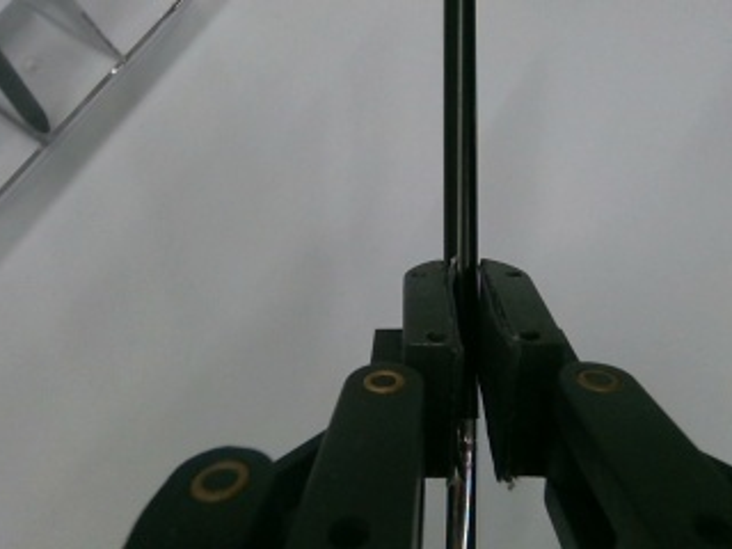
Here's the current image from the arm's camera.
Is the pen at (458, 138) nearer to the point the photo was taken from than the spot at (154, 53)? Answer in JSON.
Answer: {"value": true}
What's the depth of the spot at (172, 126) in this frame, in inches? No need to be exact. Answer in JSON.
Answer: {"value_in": 7}
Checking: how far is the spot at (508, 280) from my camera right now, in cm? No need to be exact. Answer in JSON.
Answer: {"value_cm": 9}
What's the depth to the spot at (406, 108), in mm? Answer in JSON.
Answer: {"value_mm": 182}
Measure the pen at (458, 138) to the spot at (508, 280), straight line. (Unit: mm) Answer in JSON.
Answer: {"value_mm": 28}
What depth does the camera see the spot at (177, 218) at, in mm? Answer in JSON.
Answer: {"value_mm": 180}
